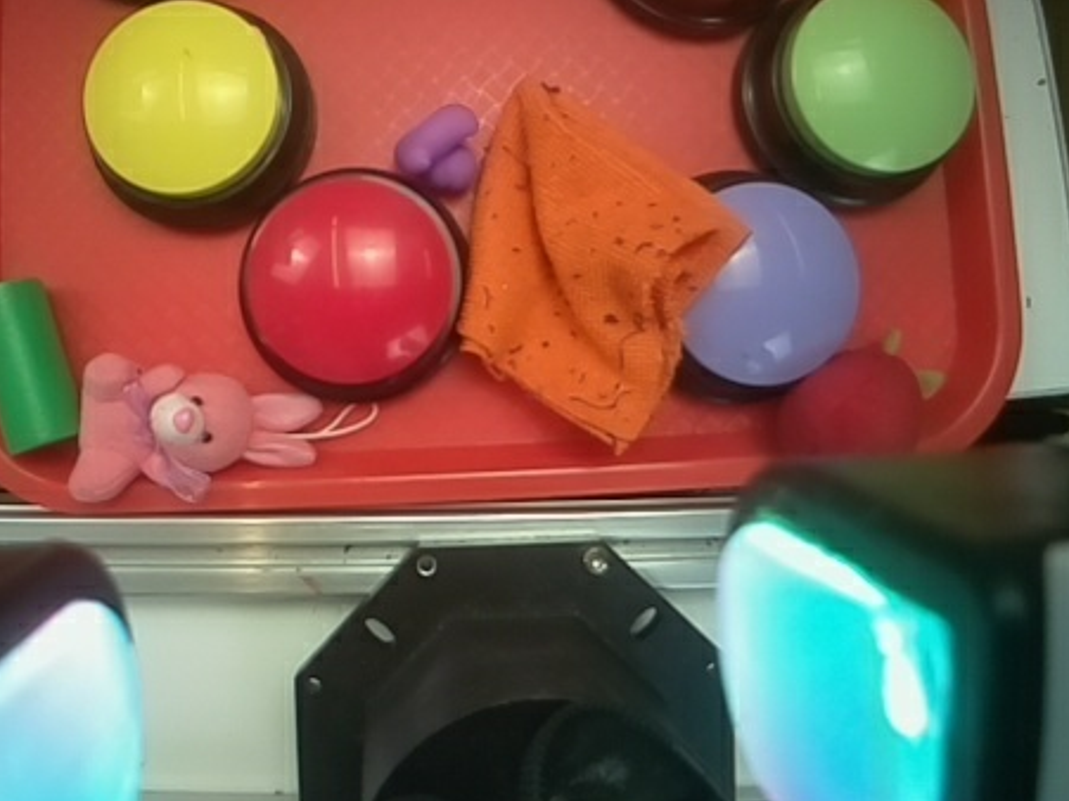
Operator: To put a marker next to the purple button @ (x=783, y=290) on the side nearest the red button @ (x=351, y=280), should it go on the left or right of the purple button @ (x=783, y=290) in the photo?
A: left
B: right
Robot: A
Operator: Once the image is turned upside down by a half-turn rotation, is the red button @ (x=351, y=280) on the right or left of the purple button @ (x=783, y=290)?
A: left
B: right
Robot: B
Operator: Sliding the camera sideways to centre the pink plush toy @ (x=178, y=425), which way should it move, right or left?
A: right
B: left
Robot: B
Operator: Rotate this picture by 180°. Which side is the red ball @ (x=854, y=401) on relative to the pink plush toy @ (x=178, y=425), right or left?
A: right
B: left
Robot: B
